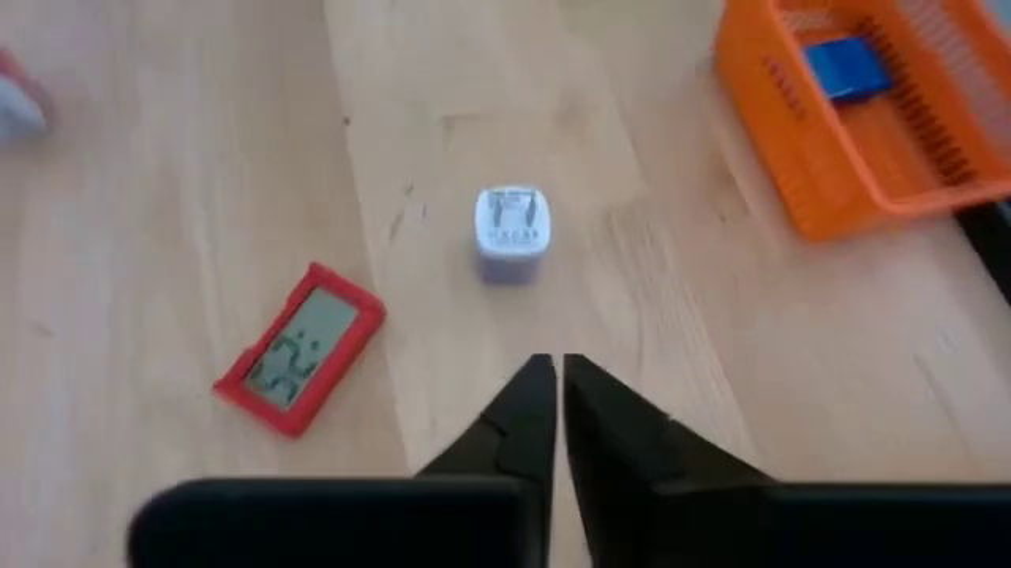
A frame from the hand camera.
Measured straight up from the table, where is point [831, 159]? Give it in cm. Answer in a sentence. Its height is 4.3 centimetres.
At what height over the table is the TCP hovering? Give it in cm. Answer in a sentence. I'd estimate 10.5 centimetres.
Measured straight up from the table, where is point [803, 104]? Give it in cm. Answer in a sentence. It's 4.4 centimetres up.
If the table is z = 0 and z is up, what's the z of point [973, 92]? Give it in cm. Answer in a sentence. It's 3.7 centimetres up.
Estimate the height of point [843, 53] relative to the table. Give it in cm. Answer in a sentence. Its height is 1.7 centimetres.
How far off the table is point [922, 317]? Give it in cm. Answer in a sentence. Its height is 0.0 centimetres.
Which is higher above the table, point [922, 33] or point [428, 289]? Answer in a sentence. Point [922, 33] is higher.
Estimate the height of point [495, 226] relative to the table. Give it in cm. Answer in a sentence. Its height is 3.2 centimetres.
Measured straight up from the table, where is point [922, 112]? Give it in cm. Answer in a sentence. It's 1.5 centimetres up.
